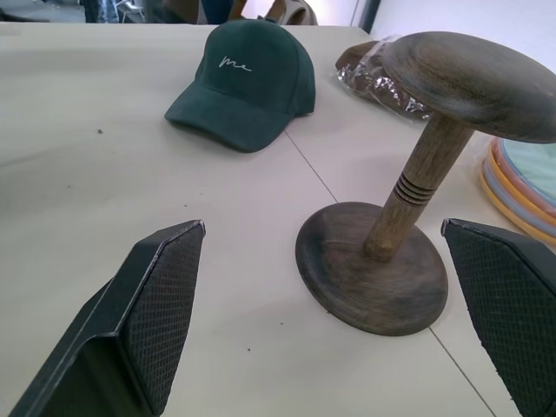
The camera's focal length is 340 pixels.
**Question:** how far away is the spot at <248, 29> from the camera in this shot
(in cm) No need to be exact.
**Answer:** roughly 43 cm

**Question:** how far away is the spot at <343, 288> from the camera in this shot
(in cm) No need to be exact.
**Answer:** roughly 29 cm

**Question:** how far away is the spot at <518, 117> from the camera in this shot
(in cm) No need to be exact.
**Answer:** roughly 17 cm

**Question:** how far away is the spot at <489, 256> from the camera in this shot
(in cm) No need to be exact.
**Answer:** roughly 8 cm

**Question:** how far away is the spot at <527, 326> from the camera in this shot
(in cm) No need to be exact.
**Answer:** roughly 7 cm

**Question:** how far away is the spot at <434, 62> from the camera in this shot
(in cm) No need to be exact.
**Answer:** roughly 19 cm

